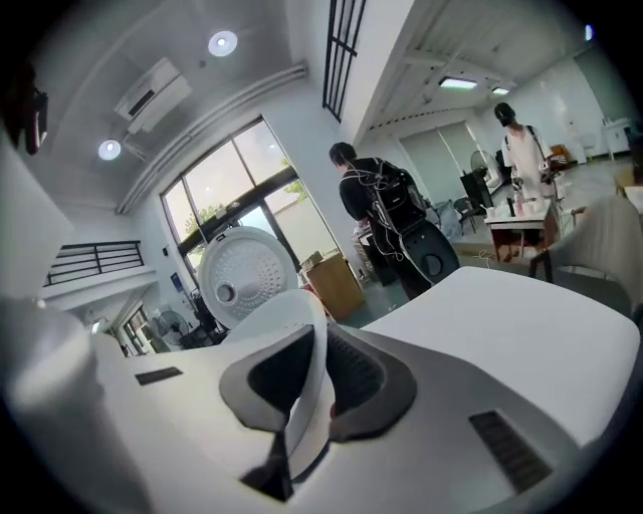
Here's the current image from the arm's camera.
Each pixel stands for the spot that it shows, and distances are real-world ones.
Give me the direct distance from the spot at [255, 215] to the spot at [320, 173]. 164.1cm
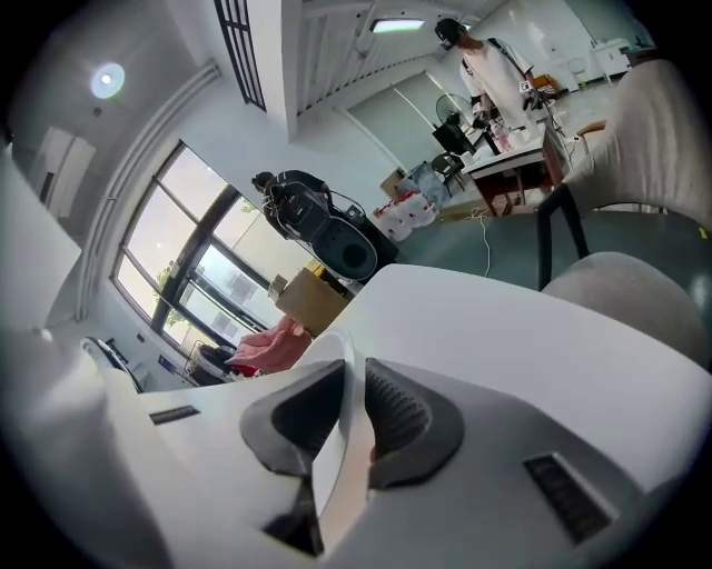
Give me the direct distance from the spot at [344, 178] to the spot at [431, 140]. 224.7cm
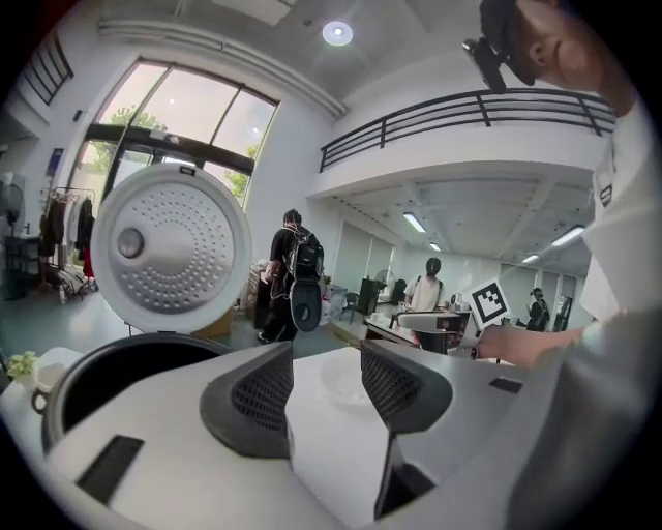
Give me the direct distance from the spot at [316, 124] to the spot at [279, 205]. 225.9cm
